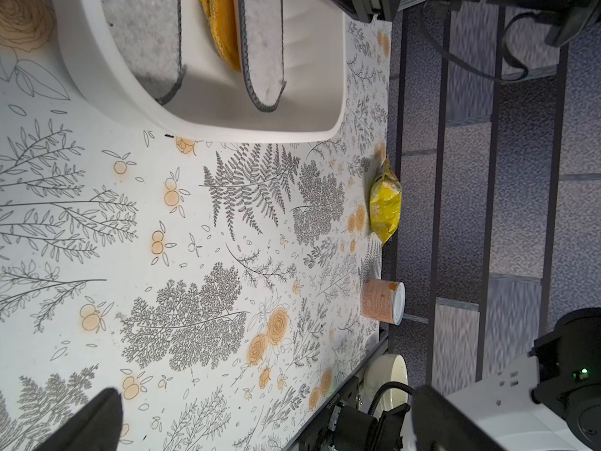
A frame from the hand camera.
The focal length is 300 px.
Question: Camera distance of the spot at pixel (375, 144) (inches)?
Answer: Looks like 23.9 in.

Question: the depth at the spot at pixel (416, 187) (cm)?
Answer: 71.8 cm from the camera.

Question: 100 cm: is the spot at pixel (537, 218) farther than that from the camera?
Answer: Nope

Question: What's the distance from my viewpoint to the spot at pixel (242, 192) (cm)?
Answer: 28.7 cm.

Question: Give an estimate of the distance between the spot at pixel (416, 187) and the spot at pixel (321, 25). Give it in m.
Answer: 0.507 m

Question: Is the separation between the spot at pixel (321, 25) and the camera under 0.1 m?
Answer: Nope

